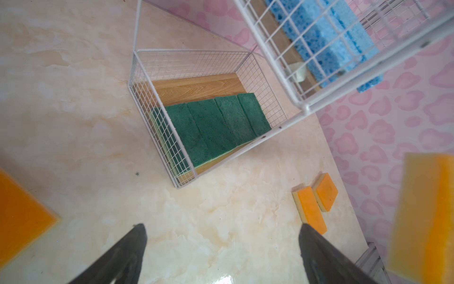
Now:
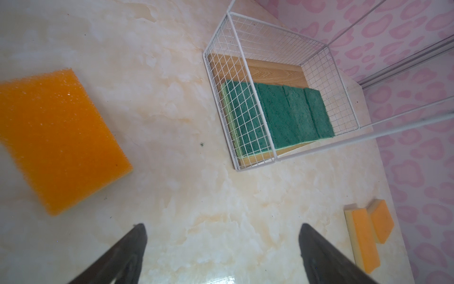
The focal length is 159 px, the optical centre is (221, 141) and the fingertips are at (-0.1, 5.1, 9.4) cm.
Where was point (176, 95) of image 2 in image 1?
[103, 133]
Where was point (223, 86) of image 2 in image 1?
[150, 114]
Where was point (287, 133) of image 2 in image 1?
[221, 141]
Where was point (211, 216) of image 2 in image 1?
[155, 238]
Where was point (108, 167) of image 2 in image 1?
[27, 227]
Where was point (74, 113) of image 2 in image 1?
out of view
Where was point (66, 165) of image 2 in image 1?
out of view
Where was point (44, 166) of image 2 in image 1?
out of view
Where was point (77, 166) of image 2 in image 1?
out of view
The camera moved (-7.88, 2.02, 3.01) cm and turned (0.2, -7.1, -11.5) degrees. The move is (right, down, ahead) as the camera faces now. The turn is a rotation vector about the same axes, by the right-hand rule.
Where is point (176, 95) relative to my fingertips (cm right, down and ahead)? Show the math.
Same point in image 1: (103, 133)
Lens distortion: small
Without the rotation = (103, 133) rotated by (-0.2, 7.1, 11.5) degrees = (135, 114)
Shift in x = 135 − 176 = -41 px
Pixels from centre = 135 − 221 = -86 px
Depth = (focal length × move right − pixels from centre × move ahead) ÷ shift = (159 × (-7.88) − (-86) × 3.01) ÷ (-41) = (-1252.92 − (-258.86)) ÷ (-41) = -994.06 ÷ (-41) = 24.2 cm
Right of the camera ≈ -6.8 cm
Down from the camera ≈ -6.5 cm
From the fingertips = (right, down, depth) − fingertips = (-6.8, -6.5, 24.2) − (-0.1, 5.1, 9.4) = (-6.7, -11.6, 14.8) cm
If I closed now, would that point be between the fingertips? no
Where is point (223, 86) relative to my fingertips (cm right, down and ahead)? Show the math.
Same point in image 1: (150, 114)
Lens distortion: small
Without the rotation = (150, 114) rotated by (-0.2, 7.1, 11.5) degrees = (179, 105)
Shift in x = 179 − 223 = -44 px
Pixels from centre = 179 − 221 = -42 px
Depth = (focal length × move right − pixels from centre × move ahead) ÷ shift = (159 × (-7.88) − (-42) × 3.01) ÷ (-44) = (-1252.92 − (-126.42)) ÷ (-44) = -1126.5 ÷ (-44) = 25.6 cm
Right of the camera ≈ 0.4 cm
Down from the camera ≈ -8.3 cm
From the fingertips = (right, down, depth) − fingertips = (0.4, -8.3, 25.6) − (-0.1, 5.1, 9.4) = (0.5, -13.4, 16.2) cm
If I closed now, would that point be between the fingertips? no
